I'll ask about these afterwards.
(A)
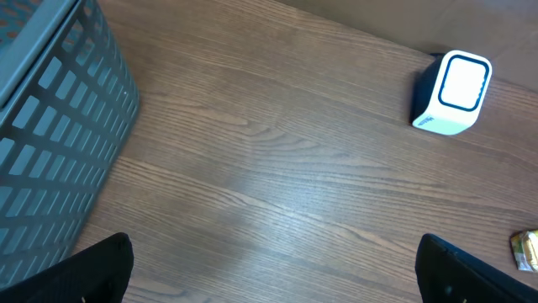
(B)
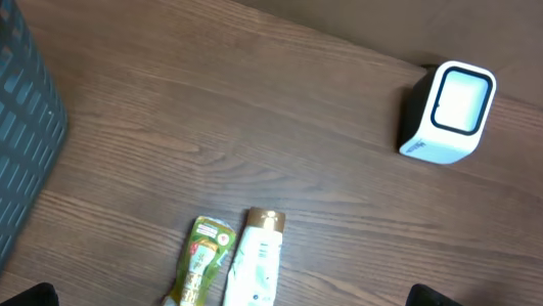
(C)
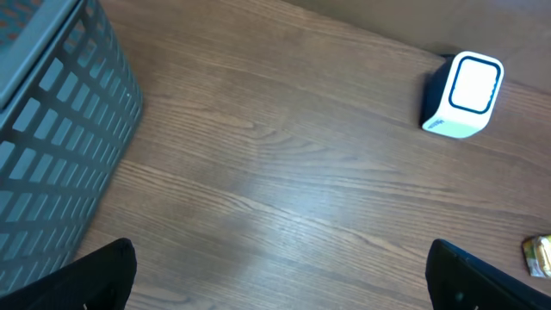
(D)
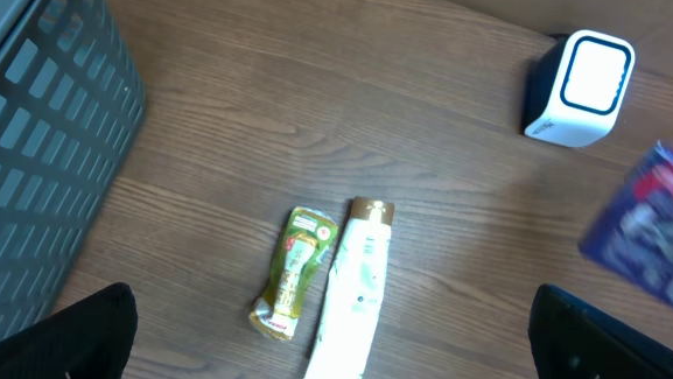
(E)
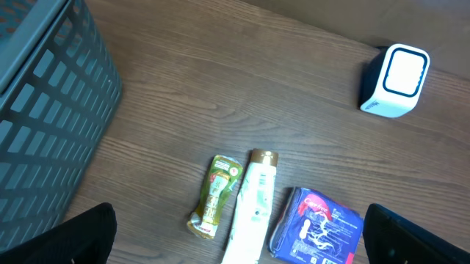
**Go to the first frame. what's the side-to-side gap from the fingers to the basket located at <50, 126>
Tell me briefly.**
Close to 195 mm left.

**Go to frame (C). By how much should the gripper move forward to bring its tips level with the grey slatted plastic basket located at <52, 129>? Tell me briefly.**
155 mm more.

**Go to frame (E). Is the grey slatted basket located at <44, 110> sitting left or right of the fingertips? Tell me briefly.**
Left, I think.

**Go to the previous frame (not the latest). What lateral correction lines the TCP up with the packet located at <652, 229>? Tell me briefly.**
Probably 271 mm right.

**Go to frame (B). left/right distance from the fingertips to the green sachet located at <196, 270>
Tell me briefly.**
My estimate is 34 mm left.

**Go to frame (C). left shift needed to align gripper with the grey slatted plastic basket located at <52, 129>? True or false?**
true

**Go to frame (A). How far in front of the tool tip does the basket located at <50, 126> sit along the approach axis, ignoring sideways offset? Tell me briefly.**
About 155 mm, forward only.

